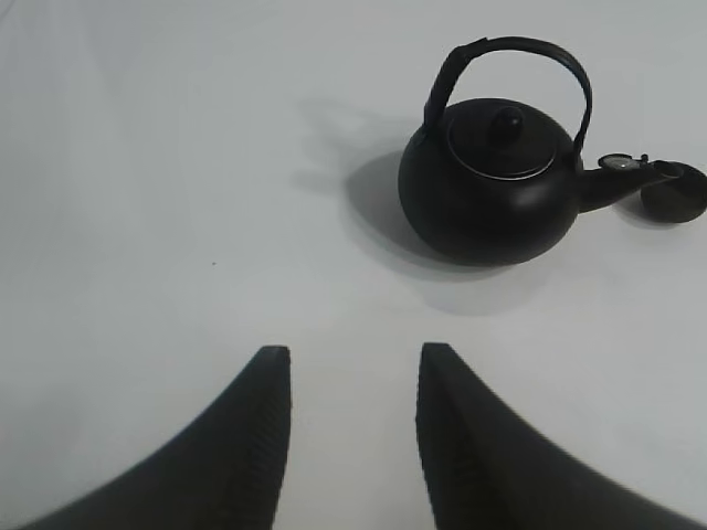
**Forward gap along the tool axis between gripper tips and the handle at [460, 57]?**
Around 0.247 m

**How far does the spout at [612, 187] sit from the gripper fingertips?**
Around 0.286 m

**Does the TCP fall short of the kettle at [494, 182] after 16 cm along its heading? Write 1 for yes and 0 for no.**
1

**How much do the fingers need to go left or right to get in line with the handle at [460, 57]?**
0.069 m right

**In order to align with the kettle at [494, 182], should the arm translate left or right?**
Right

